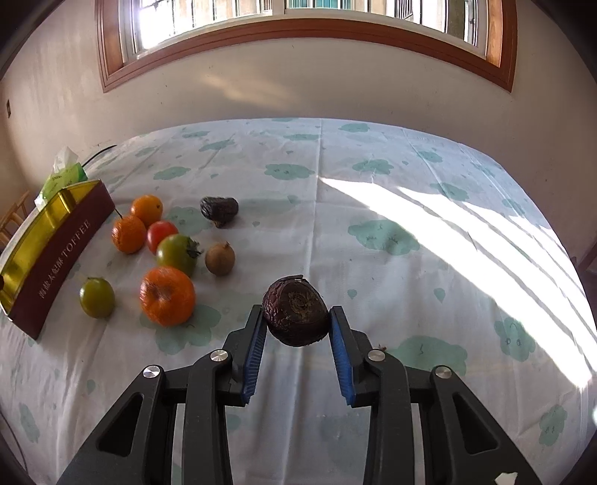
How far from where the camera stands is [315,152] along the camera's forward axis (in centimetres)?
32.5

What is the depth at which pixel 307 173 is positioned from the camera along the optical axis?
0.927 feet

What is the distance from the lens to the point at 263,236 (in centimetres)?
20.8

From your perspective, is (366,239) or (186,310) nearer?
(186,310)

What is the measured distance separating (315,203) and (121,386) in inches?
9.75

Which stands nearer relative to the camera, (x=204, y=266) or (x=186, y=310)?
(x=186, y=310)

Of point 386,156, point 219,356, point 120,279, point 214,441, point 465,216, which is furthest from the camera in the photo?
point 386,156

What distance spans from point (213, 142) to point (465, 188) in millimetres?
445

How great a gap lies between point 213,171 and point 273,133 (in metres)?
0.162

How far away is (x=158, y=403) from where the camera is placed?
5.1 cm

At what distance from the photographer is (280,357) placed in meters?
0.136

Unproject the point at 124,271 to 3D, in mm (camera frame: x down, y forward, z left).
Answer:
(17, 182, 171)

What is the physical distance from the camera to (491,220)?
0.227 m

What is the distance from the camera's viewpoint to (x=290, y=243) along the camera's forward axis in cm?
20.2

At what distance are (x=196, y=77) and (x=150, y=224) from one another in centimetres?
66.0

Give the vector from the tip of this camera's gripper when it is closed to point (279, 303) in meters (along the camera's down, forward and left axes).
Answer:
(-0.013, -0.021, 0.009)

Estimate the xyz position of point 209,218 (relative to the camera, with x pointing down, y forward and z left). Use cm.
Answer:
(-3.3, 20.7, 8.4)

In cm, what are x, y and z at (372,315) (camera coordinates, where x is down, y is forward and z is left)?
(4.5, 15.4, -5.4)

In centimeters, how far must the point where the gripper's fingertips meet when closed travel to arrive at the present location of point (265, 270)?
6.4

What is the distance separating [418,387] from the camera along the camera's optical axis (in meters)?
0.061

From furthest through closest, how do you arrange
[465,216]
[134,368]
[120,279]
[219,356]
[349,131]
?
[349,131]
[465,216]
[120,279]
[134,368]
[219,356]

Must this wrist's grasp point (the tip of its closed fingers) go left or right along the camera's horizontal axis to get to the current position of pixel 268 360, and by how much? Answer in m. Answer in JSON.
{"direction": "left", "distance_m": 0.019}

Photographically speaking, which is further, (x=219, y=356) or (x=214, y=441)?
(x=219, y=356)

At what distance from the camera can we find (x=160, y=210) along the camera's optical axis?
22.2cm

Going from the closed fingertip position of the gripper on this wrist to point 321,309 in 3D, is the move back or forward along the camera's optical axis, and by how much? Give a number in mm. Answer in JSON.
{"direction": "back", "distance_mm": 19}

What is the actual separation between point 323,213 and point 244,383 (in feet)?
0.613

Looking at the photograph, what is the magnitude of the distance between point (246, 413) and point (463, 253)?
0.236 meters
